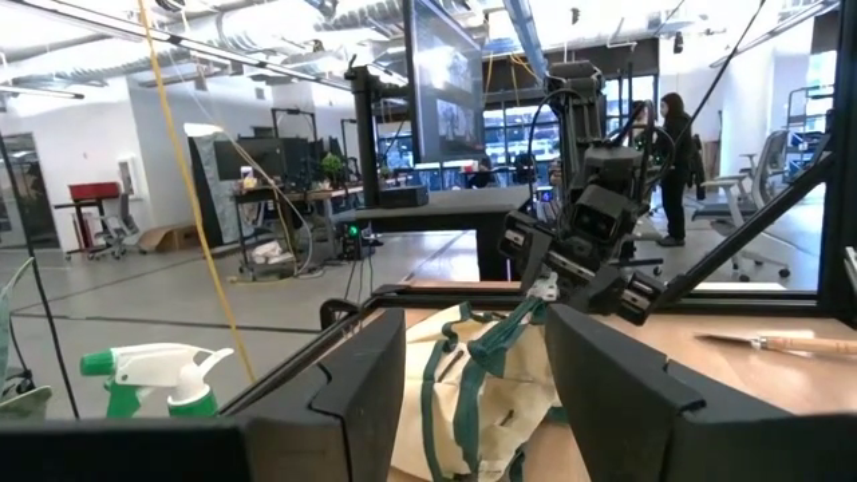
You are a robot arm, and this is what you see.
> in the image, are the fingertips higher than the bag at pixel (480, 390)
Yes.
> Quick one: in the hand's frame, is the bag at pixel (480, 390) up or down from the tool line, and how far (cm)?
The gripper should go 15.2 cm down.
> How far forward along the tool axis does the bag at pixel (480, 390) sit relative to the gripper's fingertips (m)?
The bag at pixel (480, 390) is 0.164 m ahead.
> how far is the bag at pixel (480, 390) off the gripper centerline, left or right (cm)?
It comes to 2.4 cm to the right.
